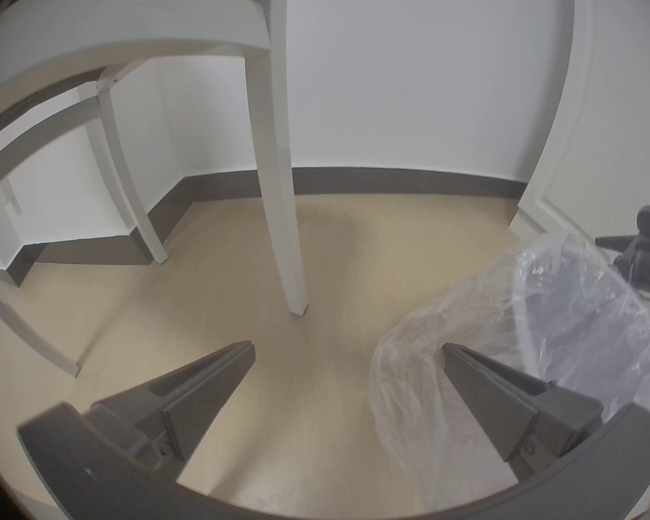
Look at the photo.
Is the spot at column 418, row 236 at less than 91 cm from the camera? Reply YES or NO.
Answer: YES
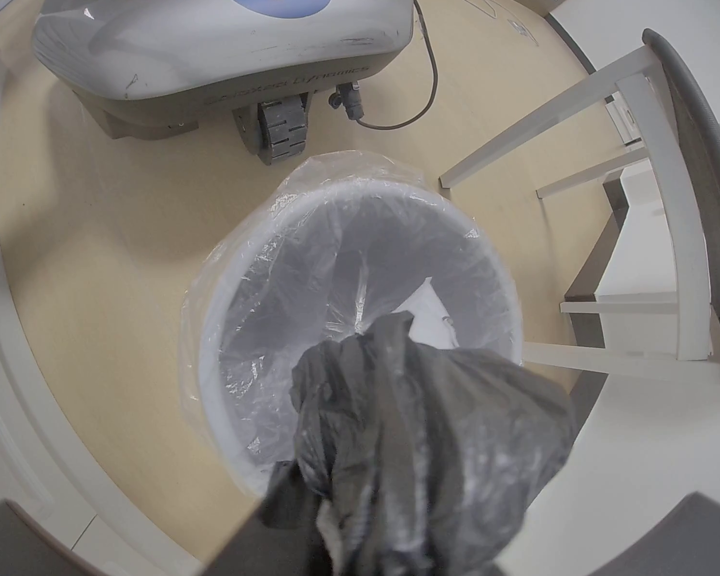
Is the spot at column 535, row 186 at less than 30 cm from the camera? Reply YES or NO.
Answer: NO
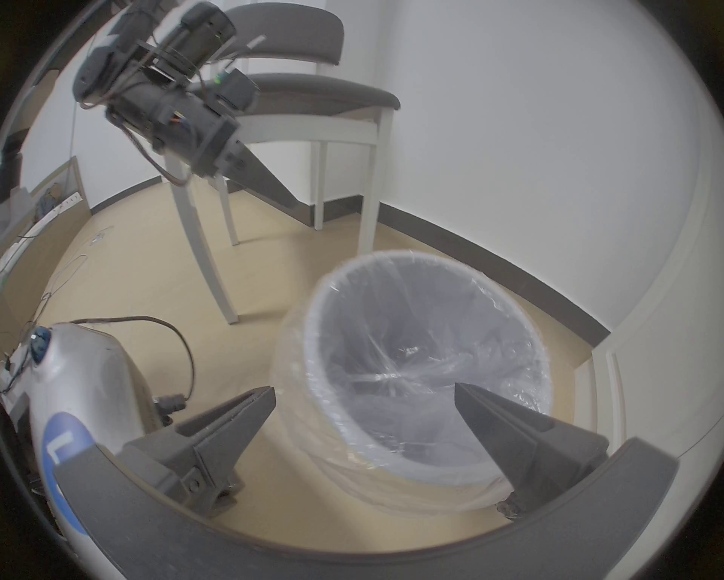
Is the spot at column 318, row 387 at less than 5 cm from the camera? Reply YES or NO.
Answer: NO
